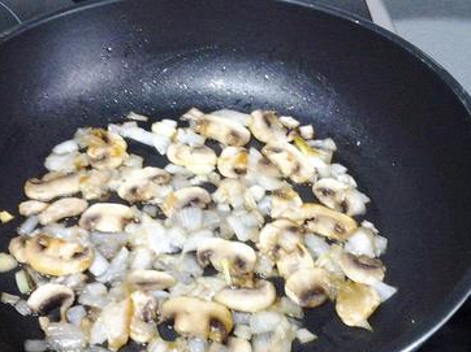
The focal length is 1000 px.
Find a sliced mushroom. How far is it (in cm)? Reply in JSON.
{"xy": [324, 221], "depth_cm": 50.6}
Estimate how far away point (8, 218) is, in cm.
51.2
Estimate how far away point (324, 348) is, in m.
0.456
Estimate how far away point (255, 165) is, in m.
0.541
